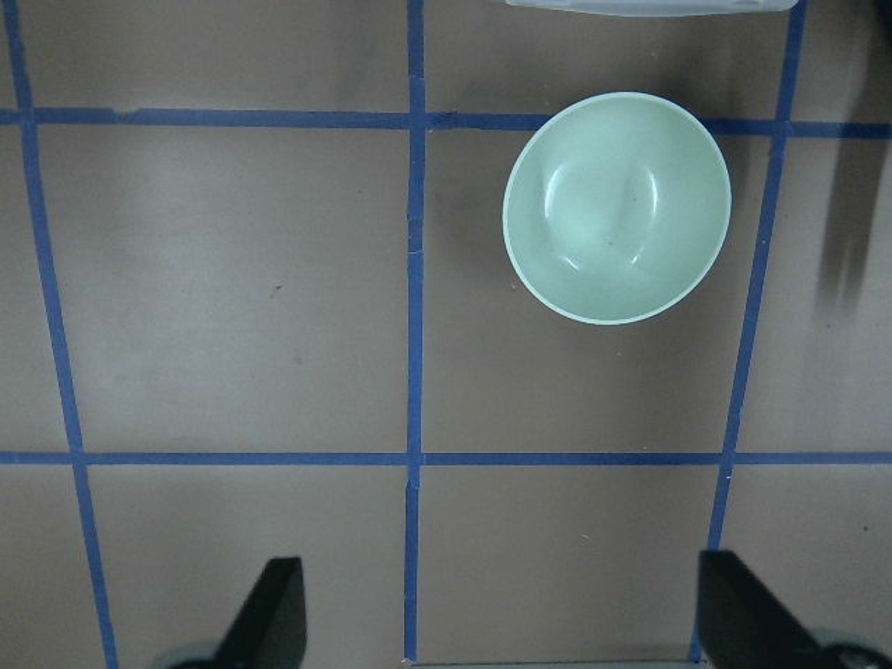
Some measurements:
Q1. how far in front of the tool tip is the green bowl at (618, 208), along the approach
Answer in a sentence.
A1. Depth-wise, along the approach, the green bowl at (618, 208) lies in front of the fingers by 28.7 cm.

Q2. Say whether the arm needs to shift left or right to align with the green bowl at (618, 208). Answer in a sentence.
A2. Horizontally, the green bowl at (618, 208) is offset from the gripper to the right.

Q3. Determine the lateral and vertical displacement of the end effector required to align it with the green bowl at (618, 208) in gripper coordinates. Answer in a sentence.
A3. In the gripper's own frame, pointing the fingers straight at the green bowl at (618, 208) calls for a shift of 10.0 cm right and 11.1 cm up.

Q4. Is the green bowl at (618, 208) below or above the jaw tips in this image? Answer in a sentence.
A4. The green bowl at (618, 208) appears above the jaw tips in the image.

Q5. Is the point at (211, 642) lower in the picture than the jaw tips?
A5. Yes.

